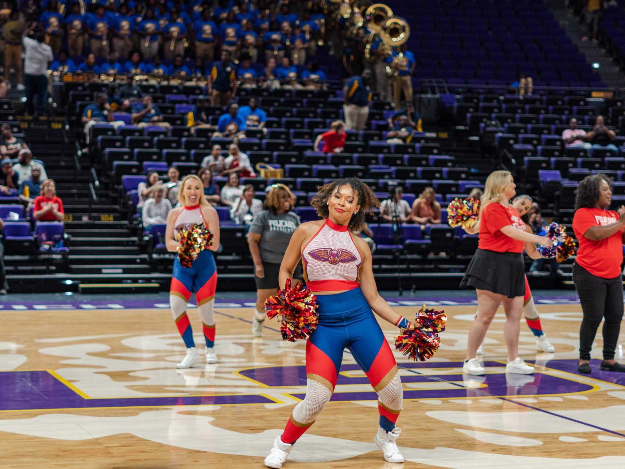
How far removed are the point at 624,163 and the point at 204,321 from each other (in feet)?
46.0

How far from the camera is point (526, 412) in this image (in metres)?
6.27

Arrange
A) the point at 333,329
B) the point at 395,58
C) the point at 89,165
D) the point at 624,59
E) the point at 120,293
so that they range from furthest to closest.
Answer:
the point at 624,59 > the point at 395,58 > the point at 89,165 > the point at 120,293 > the point at 333,329

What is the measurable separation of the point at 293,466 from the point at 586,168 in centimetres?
1576

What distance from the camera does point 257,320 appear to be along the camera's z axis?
1001cm

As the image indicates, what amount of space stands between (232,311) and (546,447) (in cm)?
758

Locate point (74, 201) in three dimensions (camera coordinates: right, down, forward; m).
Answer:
(-4.47, -0.61, 16.45)

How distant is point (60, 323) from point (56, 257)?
12.4 ft

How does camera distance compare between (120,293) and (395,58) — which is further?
(395,58)

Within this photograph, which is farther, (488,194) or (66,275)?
(66,275)

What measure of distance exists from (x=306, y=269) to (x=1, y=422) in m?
2.35

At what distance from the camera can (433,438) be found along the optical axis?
5518 millimetres

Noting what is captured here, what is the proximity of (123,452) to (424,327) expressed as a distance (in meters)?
1.86

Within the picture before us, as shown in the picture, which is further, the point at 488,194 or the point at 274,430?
the point at 488,194

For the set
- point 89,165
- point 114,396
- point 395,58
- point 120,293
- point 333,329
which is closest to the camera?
point 333,329

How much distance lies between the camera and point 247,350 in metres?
9.07

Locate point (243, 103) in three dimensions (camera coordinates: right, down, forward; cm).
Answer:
(-152, -289, 1934)

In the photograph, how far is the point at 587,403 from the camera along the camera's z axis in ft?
21.7

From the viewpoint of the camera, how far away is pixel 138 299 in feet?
44.3

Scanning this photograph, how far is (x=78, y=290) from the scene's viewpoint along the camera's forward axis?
46.3ft

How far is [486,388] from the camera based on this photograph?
720 cm

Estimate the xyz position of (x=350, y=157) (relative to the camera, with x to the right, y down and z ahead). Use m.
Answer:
(0.75, -1.55, 17.57)

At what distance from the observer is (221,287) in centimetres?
1475
